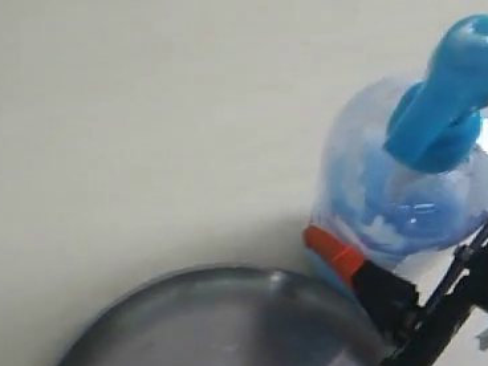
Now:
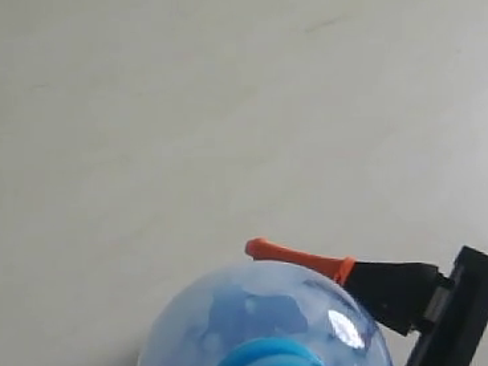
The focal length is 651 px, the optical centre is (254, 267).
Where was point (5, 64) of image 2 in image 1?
[220, 17]
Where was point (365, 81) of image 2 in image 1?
hidden
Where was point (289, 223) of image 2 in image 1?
hidden
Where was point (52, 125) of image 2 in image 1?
[245, 62]
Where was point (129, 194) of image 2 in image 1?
[292, 118]
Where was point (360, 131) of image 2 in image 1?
hidden
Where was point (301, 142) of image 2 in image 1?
hidden
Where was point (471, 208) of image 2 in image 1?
out of view
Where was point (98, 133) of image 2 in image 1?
[277, 74]
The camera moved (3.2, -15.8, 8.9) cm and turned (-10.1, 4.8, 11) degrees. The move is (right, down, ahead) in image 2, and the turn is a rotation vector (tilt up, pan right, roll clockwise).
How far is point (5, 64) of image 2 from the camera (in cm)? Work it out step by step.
Same point in image 1: (220, 17)
Lens distortion: small
Without the rotation = (220, 17) rotated by (10.1, -4.8, -11) degrees = (96, -111)
Disparity in y = -111 − 64 = -175 px
Pixels from centre = -111 − 267 = -378 px
Depth = (focal length × move down − pixels from centre × move ahead) ÷ disparity = (651 × (-15.8) − (-378) × 8.9) ÷ (-175) = (-10285.8 − (-3364.2)) ÷ (-175) = -6921.6 ÷ (-175) = 39.6 cm
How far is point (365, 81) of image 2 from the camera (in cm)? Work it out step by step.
Same point in image 1: hidden, so can't triangulate
Estimated depth ≈ 44.7 cm
